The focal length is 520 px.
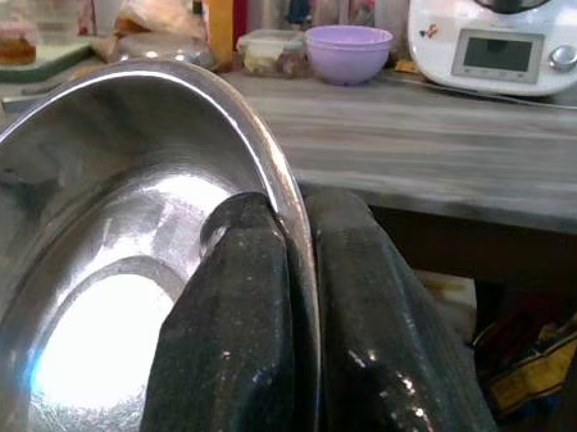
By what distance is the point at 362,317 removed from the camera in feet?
0.212

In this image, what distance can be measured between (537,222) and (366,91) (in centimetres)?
41.0

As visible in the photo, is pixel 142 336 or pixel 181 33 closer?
pixel 142 336

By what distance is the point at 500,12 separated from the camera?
0.790 meters

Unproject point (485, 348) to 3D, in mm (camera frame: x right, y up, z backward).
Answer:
(377, -253, -1030)

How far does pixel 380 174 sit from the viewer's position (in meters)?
0.492

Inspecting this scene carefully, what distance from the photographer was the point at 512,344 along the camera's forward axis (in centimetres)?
98.8

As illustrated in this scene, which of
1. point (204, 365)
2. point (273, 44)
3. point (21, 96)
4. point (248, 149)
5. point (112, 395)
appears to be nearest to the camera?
point (204, 365)

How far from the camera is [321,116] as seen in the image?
2.182 feet

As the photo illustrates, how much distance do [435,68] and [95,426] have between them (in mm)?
756

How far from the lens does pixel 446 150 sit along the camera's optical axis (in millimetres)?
565

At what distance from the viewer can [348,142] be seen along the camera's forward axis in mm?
568

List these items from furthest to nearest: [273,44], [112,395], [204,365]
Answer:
[273,44] > [112,395] > [204,365]

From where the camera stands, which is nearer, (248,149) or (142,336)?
(248,149)

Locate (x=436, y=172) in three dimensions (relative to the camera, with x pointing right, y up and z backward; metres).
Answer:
(0.141, 0.042, -0.506)

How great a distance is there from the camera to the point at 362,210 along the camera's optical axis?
0.088m

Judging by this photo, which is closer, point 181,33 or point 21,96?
point 21,96

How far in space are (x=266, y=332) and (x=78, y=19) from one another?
1170mm

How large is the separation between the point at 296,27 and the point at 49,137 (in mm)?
918

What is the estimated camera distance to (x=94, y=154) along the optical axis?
16.9 centimetres

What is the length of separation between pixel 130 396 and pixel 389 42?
74.9 cm

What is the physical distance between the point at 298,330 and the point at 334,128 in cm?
55.8

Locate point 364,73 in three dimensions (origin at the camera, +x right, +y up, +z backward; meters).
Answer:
(0.118, 0.222, -0.812)
